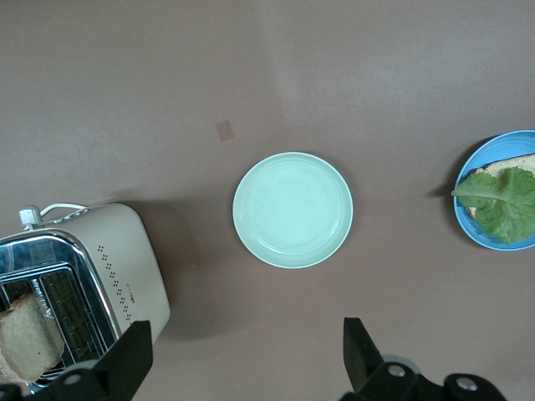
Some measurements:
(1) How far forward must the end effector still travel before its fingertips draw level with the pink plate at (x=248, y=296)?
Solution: This photo doesn't show any pink plate.
